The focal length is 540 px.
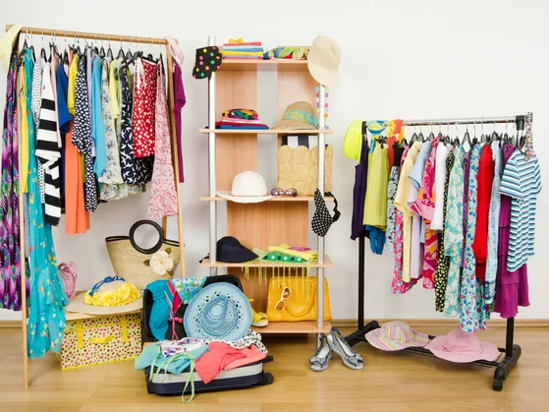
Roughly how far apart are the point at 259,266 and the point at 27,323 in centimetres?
132

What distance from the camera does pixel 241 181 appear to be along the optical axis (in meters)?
3.19

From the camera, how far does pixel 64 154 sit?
9.59 ft

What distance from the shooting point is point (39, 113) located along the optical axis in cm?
280

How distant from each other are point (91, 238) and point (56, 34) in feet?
4.63

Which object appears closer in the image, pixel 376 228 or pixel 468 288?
pixel 468 288

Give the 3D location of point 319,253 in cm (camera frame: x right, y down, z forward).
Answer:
(27, 28, 322)

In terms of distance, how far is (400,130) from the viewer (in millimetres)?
3129

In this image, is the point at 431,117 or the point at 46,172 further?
the point at 431,117

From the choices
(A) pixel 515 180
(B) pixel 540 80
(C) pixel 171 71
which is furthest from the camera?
(B) pixel 540 80

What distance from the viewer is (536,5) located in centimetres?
367

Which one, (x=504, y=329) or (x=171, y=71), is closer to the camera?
(x=171, y=71)

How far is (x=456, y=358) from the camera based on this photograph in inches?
116

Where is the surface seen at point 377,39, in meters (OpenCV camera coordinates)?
(0.70, -1.13, 3.68)

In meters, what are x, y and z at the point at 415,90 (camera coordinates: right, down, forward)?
(0.97, -0.79, 3.72)

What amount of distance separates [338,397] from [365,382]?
243 millimetres

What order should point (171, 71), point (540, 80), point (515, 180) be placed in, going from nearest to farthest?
point (515, 180)
point (171, 71)
point (540, 80)

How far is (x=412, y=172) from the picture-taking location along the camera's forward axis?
2.85 meters

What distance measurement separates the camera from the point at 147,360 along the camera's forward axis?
8.87 ft

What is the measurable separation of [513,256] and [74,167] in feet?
7.56

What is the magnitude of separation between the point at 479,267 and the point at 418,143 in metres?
0.74

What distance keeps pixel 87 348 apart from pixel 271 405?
1.18 meters

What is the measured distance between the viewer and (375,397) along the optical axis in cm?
266
